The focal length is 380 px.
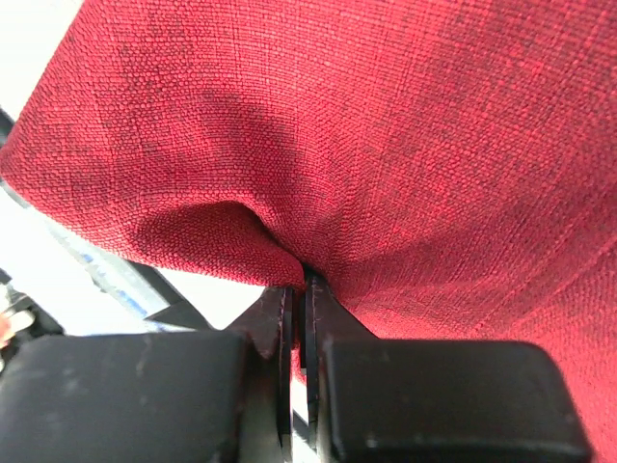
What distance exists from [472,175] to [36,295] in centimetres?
78.9

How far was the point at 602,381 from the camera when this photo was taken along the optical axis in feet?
0.351

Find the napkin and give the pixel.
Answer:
[386, 125]

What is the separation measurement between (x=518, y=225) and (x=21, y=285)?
81.6 centimetres

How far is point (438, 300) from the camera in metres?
0.120

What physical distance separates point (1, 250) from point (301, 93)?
25.54 inches

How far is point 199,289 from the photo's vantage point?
0.244 meters

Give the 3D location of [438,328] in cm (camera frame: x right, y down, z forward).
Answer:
(4.3, 3.3, 12.6)

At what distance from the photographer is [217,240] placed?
0.371ft

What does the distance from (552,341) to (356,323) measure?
0.063m

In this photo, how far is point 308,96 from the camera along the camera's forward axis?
102 millimetres

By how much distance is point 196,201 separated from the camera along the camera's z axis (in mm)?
109

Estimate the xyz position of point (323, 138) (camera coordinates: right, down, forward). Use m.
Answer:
(0.004, -0.026, 0.107)

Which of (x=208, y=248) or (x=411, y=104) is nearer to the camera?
(x=411, y=104)

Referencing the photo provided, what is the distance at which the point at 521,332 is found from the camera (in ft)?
0.365

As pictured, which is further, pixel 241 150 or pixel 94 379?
pixel 241 150

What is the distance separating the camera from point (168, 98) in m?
0.101

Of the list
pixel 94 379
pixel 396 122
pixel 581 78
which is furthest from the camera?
pixel 396 122
